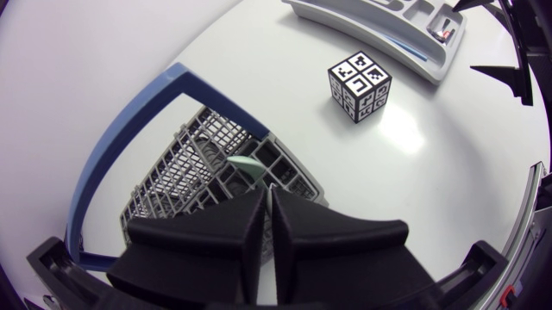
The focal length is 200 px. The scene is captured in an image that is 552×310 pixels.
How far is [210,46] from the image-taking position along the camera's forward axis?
0.468m

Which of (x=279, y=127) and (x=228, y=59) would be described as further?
(x=228, y=59)

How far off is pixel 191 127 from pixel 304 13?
336 millimetres

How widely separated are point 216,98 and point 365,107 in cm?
19.1

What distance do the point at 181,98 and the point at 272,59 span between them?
0.752 feet

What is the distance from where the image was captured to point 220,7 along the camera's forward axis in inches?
20.45

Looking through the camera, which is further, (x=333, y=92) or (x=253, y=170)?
(x=333, y=92)

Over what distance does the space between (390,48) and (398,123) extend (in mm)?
117

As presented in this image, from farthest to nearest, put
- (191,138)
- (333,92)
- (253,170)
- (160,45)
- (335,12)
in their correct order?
(160,45)
(335,12)
(333,92)
(191,138)
(253,170)

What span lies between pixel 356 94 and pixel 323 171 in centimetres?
10.7

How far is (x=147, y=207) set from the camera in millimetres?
179

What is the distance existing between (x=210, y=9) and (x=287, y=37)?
33.5 centimetres

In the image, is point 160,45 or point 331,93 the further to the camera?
point 160,45

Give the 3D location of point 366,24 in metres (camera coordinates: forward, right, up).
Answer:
(0.304, 0.198, 0.232)

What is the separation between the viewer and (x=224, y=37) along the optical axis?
0.457 metres

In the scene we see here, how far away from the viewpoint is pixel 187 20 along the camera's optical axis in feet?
1.588

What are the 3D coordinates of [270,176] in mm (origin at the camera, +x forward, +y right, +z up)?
(138, 2, -25)

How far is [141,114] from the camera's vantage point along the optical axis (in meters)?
0.079

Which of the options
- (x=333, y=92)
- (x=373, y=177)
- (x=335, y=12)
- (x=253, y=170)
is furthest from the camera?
(x=335, y=12)

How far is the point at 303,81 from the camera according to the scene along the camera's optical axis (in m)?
0.309

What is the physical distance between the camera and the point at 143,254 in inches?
1.37

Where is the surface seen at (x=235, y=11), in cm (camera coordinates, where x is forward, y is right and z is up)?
(50.3, -9.8, 39.7)

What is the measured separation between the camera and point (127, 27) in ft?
1.226
